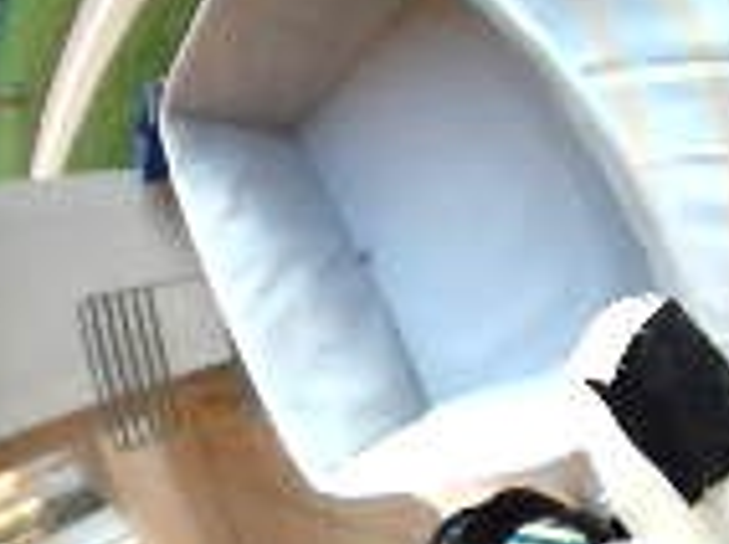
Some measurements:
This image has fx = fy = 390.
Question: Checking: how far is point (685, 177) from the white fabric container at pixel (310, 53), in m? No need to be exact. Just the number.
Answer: 0.30

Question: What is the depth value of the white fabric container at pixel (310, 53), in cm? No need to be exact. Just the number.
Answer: 33

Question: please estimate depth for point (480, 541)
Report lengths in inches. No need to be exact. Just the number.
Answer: 6

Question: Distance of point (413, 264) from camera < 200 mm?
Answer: Nope

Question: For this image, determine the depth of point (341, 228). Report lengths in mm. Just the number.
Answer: 376

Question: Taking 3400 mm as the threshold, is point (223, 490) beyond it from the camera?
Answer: Nope

